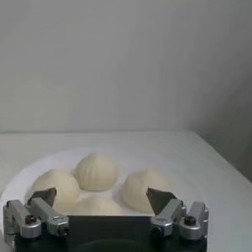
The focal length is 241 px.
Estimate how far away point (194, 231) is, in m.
0.143
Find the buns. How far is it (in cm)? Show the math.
Pixel: (95, 172)
Endpoints: (74, 169), (117, 175)
Span in pixels = √((117 - 74)² + (175 - 169)²) = 43 px
True span ≈ 7.5 cm
Depth = focal length × true span / span in pixels = 241 × 7.5 / 43 = 42.0 cm
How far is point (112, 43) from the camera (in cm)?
57.2
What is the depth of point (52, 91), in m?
0.620
